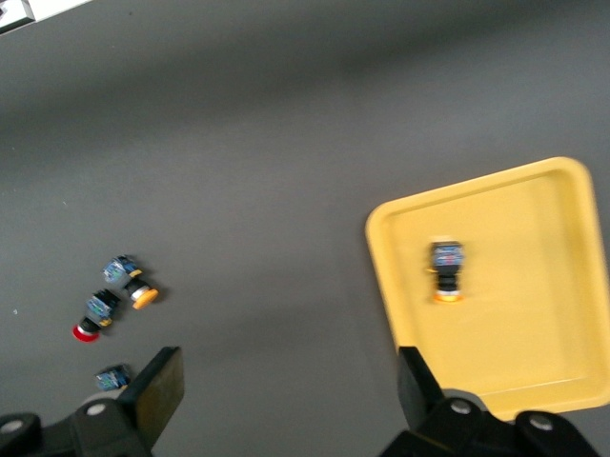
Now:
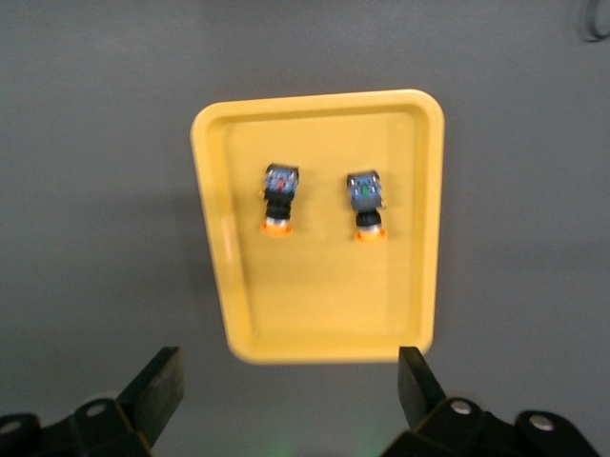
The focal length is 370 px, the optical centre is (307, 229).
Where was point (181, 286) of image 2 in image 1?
[360, 363]
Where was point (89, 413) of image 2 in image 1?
on the gripper
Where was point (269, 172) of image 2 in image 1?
[435, 250]
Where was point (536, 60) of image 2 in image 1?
out of view
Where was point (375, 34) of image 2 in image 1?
[511, 123]
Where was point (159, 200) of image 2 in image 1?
[336, 289]
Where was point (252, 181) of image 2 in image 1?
[418, 260]
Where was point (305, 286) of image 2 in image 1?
[477, 347]
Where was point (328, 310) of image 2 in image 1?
[503, 368]
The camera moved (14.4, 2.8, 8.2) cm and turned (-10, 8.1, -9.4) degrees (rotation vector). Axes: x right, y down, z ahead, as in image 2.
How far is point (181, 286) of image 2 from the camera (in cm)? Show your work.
In image 1: (360, 363)
Lens distortion: small
Without the rotation = (360, 363) rotated by (10, -8.1, 9.4) degrees = (290, 295)
Disparity in x = 290 - 181 = 109 px
Pixels from centre = 290 - 307 = -17 px
Depth = (focal length × move right - pixels from centre × move ahead) / disparity = (370 × 14.4 - (-17) × 8.2) / 109 = (5328 - (-139.4)) / 109 = 5467.4 / 109 = 50.2 cm
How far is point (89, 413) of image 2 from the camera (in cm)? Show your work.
In image 1: it moves with the camera, so can't triangulate
Depth by eye ≈ 10.3 cm
